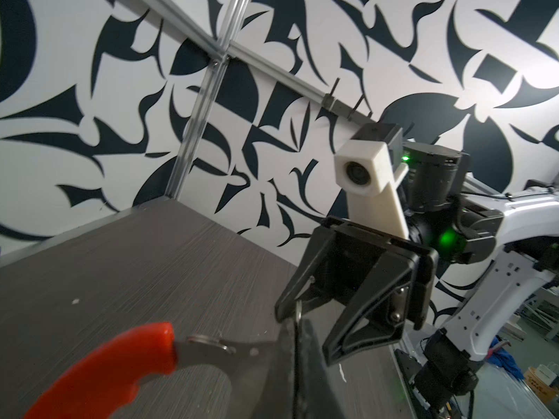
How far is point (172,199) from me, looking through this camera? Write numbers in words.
seven hundred forty-eight millimetres
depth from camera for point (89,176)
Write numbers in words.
four hundred seventy-one millimetres
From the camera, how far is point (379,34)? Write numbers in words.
five hundred eighty-six millimetres
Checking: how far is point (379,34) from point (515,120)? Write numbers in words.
four hundred twenty-seven millimetres
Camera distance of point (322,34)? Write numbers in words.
six hundred seven millimetres
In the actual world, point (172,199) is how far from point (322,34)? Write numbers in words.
six hundred twenty millimetres
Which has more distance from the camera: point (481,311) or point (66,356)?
point (481,311)
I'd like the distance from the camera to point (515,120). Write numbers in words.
five hundred eighty-six millimetres
